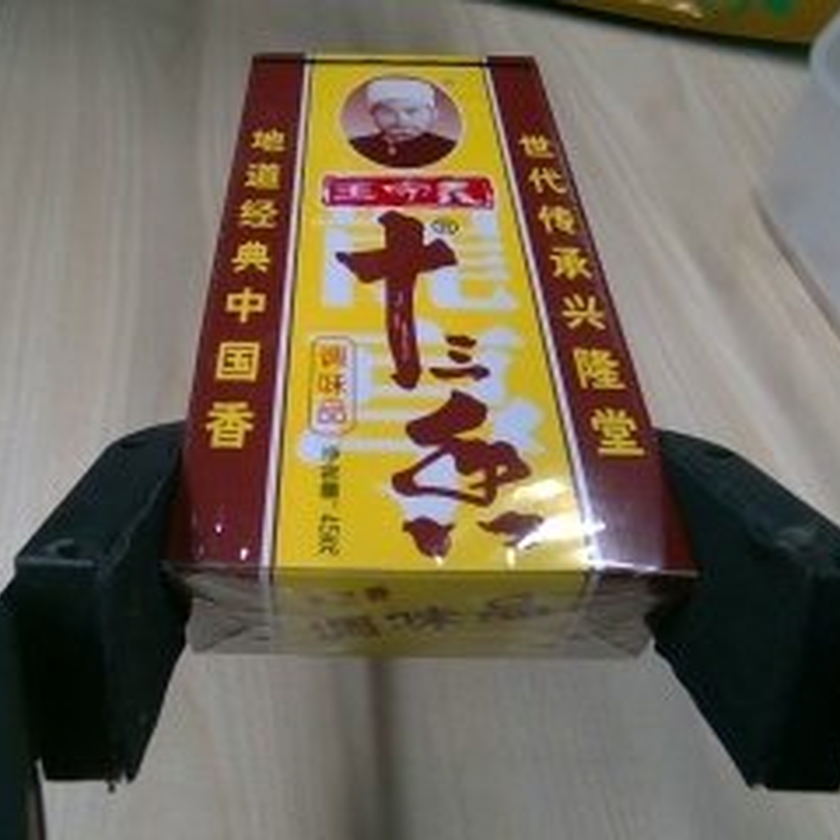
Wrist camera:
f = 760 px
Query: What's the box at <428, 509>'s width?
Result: Approximately 4.9 centimetres.
